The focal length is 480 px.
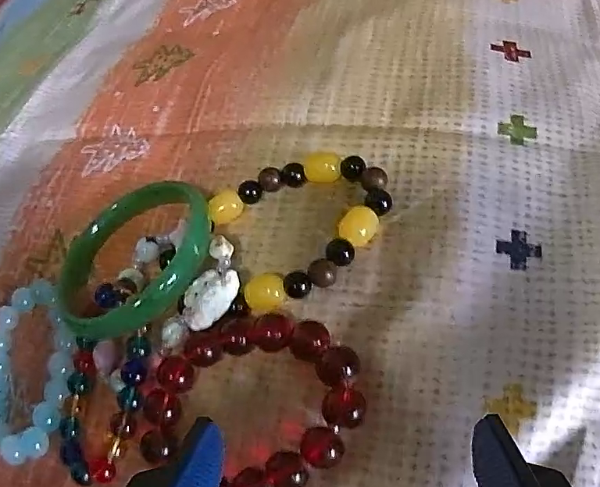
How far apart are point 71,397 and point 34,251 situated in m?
0.081

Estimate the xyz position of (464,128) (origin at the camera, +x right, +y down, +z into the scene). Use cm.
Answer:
(6.6, -4.9, 18.5)

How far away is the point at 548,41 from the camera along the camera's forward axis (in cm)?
20.8

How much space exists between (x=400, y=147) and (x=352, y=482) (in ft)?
0.411

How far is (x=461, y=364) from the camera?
137mm

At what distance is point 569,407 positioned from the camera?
0.393ft

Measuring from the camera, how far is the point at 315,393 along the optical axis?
0.145 meters

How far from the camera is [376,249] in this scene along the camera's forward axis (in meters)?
0.165

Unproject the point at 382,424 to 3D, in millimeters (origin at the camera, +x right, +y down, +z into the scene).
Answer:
(24, 53, 133)

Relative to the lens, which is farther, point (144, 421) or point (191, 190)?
point (191, 190)

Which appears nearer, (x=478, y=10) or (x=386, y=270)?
(x=386, y=270)

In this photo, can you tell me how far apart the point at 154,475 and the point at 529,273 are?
0.419 feet

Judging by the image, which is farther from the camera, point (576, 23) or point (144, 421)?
point (576, 23)

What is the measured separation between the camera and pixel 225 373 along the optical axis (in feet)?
0.510

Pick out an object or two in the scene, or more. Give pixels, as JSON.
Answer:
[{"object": "red bead bracelet", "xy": [341, 364]}, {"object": "light blue bead bracelet", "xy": [16, 447]}, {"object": "green bangle", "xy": [130, 311]}, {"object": "multicoloured bead strand", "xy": [208, 296]}, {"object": "yellow-and-dark bead bracelet", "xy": [319, 165]}]

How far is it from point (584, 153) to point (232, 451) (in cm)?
17.2

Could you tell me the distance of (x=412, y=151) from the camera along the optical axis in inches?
7.21

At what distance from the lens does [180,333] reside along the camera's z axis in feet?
0.527
